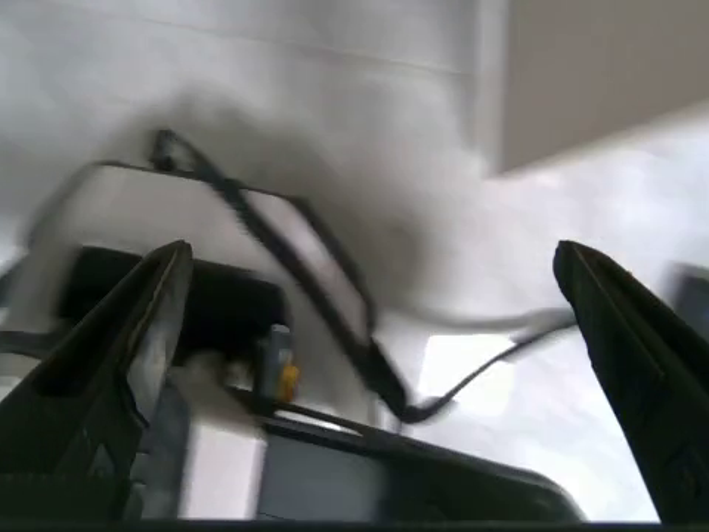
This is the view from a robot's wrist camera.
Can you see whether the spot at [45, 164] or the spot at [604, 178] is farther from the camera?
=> The spot at [45, 164].
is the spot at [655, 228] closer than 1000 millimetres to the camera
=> Yes.
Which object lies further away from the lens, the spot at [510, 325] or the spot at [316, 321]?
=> The spot at [510, 325].
